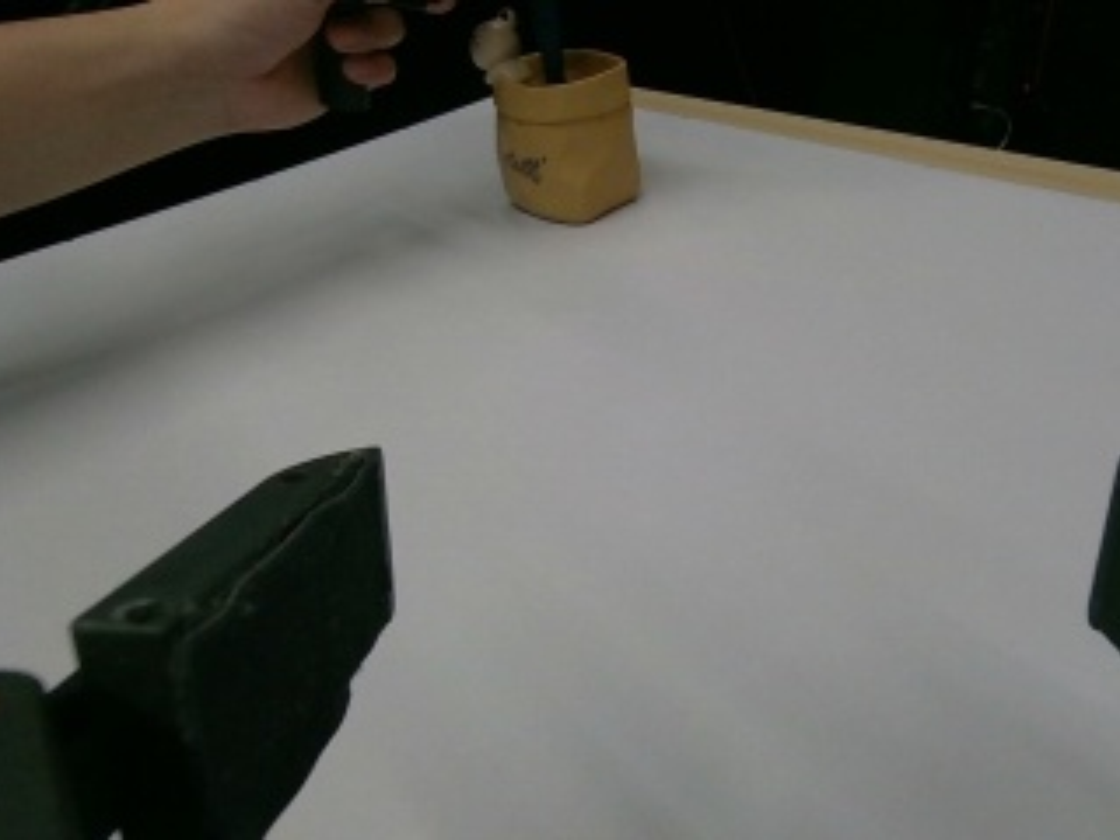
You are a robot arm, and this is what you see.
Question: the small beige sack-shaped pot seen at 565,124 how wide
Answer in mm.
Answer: 75 millimetres

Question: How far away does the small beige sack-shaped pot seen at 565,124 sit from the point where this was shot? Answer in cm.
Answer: 39.9 centimetres

